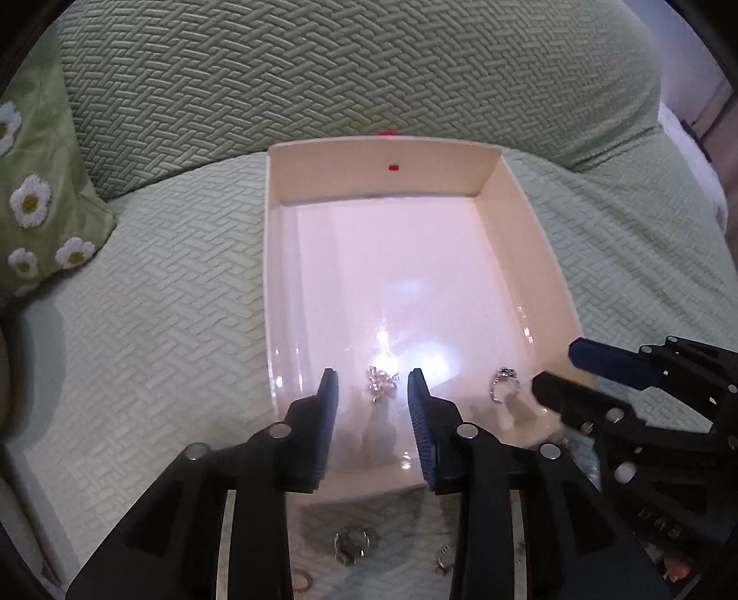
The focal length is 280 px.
how far away is pixel (299, 180) from the camera in this shot
19.7 cm.
Which is closest to the camera between pixel (253, 135) and pixel (300, 516)?
Pixel (300, 516).
Which is nearer to the camera, would you say: pixel (228, 172) or pixel (548, 252)?
Pixel (548, 252).
What's the distance to pixel (410, 334) from the camera position?
18.8 cm.
How far is pixel (228, 172) to pixel (300, 516)?
27.1 cm.
